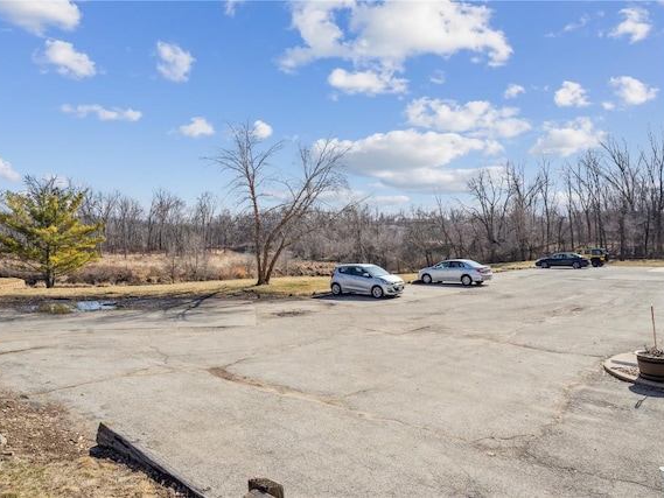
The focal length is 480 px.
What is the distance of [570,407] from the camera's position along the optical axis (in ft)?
23.4

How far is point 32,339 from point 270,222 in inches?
602

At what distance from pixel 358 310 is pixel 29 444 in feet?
44.7

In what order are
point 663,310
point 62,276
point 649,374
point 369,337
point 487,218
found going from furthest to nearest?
point 487,218 > point 62,276 > point 663,310 > point 369,337 > point 649,374

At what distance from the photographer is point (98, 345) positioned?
12.5m

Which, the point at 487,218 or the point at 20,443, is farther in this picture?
the point at 487,218

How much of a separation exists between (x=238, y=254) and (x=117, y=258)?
15628mm

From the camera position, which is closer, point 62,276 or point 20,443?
point 20,443

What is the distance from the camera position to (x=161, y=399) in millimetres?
7683

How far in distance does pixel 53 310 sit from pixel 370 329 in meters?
13.2

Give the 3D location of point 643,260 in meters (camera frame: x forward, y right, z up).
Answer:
(48.13, 31.86, -1.20)

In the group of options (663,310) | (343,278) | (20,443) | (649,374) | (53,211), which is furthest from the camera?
(53,211)

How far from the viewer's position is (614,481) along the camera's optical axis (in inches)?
189

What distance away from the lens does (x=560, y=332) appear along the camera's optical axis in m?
13.2

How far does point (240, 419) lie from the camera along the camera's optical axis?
668cm

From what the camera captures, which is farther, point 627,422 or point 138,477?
point 627,422

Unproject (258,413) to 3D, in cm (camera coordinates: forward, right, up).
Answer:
(694, -107, -240)

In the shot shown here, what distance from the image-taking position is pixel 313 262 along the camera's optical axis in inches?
2153

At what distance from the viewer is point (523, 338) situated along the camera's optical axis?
1251 centimetres

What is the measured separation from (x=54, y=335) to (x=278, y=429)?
35.6ft

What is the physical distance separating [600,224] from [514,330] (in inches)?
2219

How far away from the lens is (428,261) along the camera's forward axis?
5794 cm

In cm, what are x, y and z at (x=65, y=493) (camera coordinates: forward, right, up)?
(432, -240, -221)
